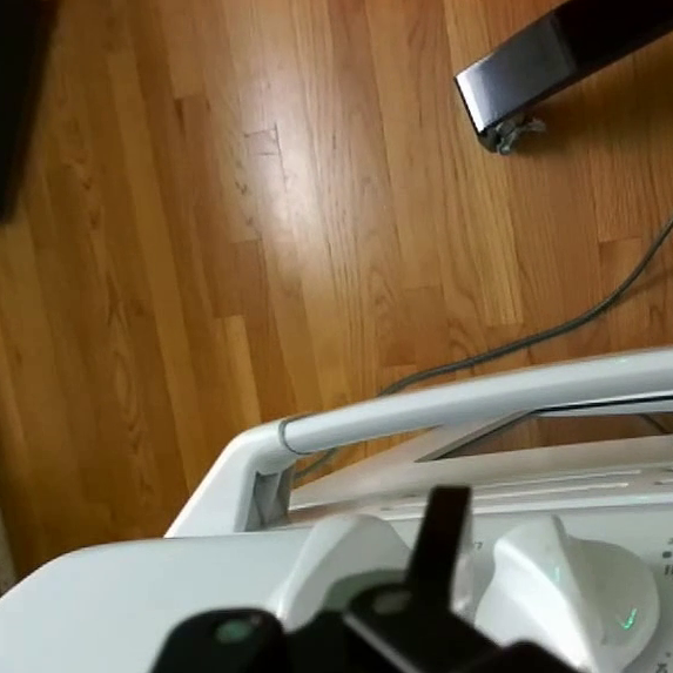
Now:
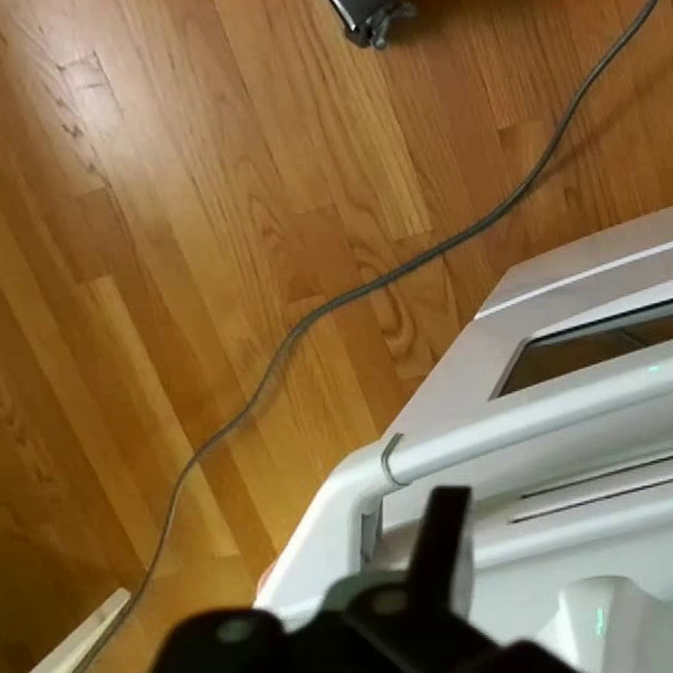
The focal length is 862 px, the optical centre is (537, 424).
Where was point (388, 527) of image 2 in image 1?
[295, 504]
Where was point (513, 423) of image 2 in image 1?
[389, 411]
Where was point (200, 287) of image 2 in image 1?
[313, 339]
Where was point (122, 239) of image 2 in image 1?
[260, 286]
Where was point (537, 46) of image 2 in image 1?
[647, 173]
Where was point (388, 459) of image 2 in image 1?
[285, 426]
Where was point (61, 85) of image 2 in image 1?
[243, 149]
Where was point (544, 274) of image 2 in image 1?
hidden
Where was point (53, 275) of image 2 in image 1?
[197, 307]
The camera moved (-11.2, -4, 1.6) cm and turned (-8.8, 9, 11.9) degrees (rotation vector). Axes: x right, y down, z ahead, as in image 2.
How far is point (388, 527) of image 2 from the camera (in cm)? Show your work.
Same point in image 1: (295, 504)
Lens distortion: small
With the camera's turn undone = (295, 504) rotated by (8.8, -9, -11.9) degrees = (153, 438)
Parallax in x = 153 - 388 = -235 px
Pixels from centre = 153 - 537 = -384 px
Depth = (focal length * move right - pixels from centre * move ahead) / parallax = (862 * (-11.2) - (-384) * 1.6) / (-235) = (-9654.4 - (-614.4)) / (-235) = -9040 / (-235) = 38.5 cm
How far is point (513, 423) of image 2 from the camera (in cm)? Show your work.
Same point in image 1: (389, 411)
Lens distortion: small
With the camera's turn undone = (389, 411) rotated by (8.8, -9, -11.9) degrees = (229, 322)
Parallax in x = 229 - 513 = -284 px
Pixels from centre = 229 - 537 = -308 px
Depth = (focal length * move right - pixels from centre * move ahead) / parallax = (862 * (-11.2) - (-308) * 1.6) / (-284) = (-9654.4 - (-492.8)) / (-284) = -9161.6 / (-284) = 32.3 cm
